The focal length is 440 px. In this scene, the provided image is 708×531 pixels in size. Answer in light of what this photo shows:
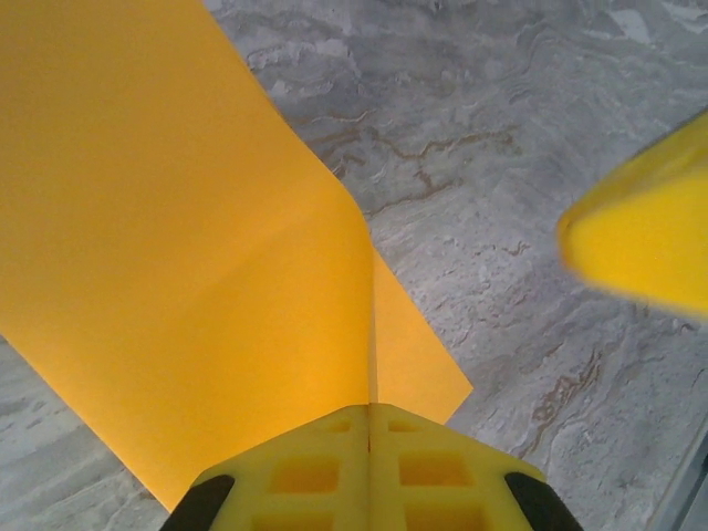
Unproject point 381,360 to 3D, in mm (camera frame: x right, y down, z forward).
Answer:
(7, 32, 150)

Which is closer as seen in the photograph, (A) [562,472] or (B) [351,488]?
(B) [351,488]

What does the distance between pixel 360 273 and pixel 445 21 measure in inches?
4.62

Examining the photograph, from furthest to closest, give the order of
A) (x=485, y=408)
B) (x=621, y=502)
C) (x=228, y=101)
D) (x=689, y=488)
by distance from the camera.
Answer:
(x=689, y=488) > (x=621, y=502) > (x=485, y=408) > (x=228, y=101)

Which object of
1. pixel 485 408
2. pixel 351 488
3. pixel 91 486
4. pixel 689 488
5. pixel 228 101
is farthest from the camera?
pixel 689 488

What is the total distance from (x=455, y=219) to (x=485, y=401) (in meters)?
0.073

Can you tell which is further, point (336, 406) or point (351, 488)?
point (336, 406)

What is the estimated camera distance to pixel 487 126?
0.187m

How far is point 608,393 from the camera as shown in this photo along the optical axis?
204 mm

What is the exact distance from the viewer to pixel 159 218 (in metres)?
0.123

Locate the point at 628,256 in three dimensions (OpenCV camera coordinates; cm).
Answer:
(6.0, -0.2, 9.5)

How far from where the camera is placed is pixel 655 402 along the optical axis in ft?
0.719

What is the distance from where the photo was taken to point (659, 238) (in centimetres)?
8.9

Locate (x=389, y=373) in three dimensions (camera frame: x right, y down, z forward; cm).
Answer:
(1.1, 3.7, 15.2)

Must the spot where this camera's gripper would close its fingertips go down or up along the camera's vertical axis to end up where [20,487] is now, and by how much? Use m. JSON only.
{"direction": "down", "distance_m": 0.018}

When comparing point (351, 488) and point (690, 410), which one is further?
point (690, 410)

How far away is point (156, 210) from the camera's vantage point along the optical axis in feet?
0.404

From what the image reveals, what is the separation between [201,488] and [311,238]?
3.60 inches

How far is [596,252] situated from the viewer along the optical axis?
101mm

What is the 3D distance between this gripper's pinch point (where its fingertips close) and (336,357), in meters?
0.049

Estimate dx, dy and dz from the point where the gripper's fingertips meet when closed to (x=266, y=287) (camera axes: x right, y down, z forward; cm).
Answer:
(-3.0, -2.9, 4.1)

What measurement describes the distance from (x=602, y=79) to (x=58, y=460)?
281 mm

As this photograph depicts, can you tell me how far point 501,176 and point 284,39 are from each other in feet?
0.338

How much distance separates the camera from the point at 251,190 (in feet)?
0.446

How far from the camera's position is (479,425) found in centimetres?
16.8

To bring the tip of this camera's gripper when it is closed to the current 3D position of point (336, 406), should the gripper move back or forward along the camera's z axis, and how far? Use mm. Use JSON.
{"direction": "forward", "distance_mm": 46}

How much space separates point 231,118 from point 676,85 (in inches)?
10.76
